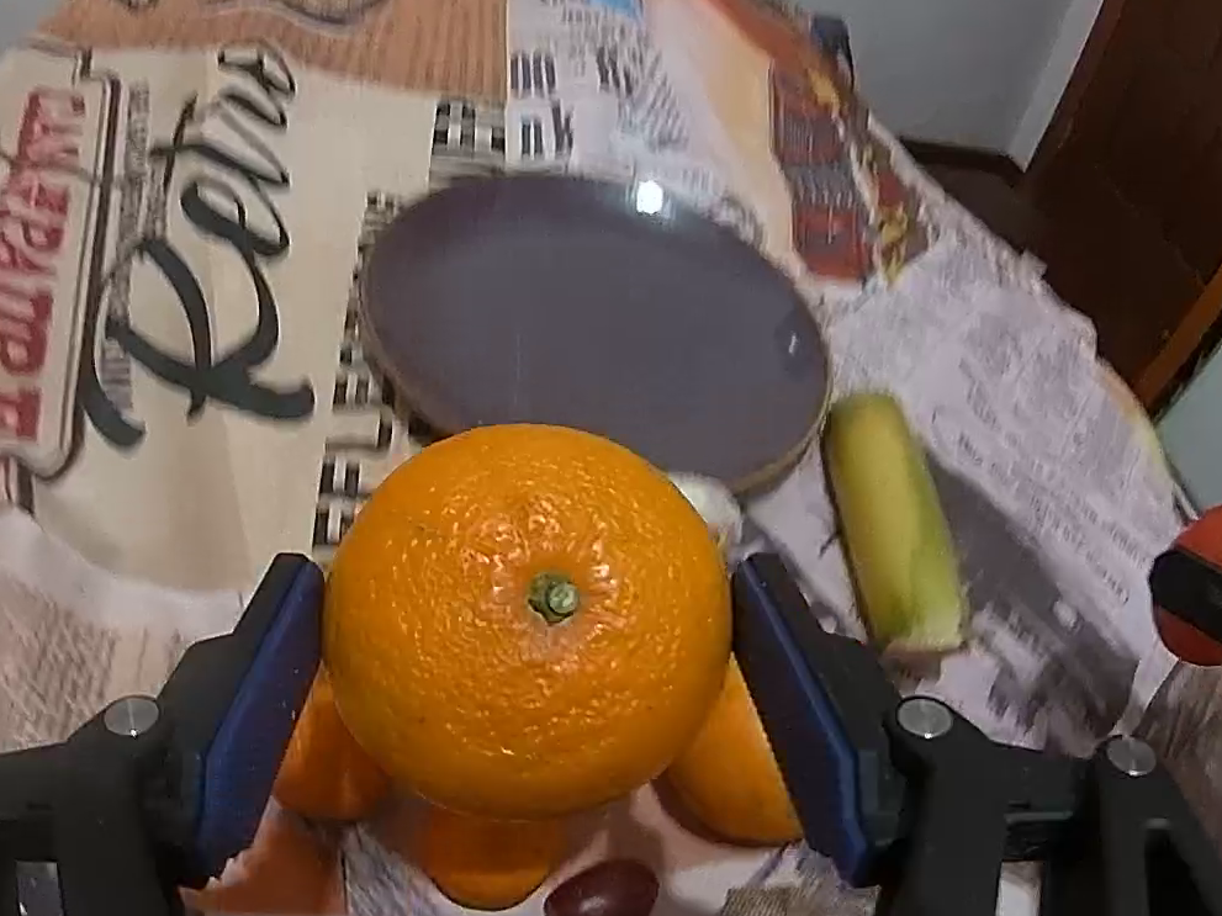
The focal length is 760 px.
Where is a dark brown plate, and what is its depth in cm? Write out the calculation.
Pixel: (506, 296)
Endpoints: (364, 269), (829, 364)
Apparent size = √((829 - 364)² + (364 - 269)²) = 475 px
Actual size ≈ 19.5 cm
Depth = focal length × actual size / apparent size = 760 × 19.5 / 475 = 31.2 cm
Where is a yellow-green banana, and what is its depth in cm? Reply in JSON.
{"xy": [897, 546], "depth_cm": 23.5}
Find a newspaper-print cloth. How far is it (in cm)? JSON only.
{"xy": [6, 424], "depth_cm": 22.7}
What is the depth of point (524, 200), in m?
0.357
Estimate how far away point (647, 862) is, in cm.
16.8
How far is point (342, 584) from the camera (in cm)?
11.0
